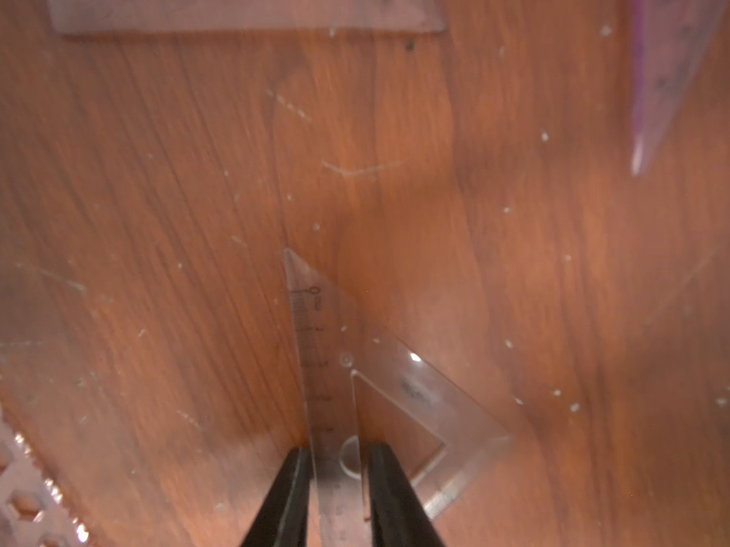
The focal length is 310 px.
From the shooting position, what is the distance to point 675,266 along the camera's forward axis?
0.290 feet

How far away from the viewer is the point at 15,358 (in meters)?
0.082

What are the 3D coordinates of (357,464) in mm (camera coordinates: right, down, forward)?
(-3, 57, 97)

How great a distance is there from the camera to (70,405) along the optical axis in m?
0.086

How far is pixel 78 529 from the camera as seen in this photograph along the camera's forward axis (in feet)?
0.318

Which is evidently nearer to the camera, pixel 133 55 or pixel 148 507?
pixel 133 55

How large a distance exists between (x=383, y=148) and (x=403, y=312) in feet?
0.134

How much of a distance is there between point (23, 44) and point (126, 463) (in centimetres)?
11.0

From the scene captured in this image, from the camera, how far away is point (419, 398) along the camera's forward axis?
3.67 inches

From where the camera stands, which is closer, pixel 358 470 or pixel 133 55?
pixel 133 55

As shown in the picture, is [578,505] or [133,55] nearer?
[133,55]

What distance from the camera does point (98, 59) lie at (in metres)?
0.067

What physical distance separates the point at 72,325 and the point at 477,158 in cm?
11.7

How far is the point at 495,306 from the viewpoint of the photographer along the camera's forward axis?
0.088m

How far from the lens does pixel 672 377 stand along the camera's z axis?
97 mm

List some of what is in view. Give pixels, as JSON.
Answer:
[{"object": "straight ruler", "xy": [242, 17]}]

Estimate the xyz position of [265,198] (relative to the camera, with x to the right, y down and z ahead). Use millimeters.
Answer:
(-26, -18, 77)
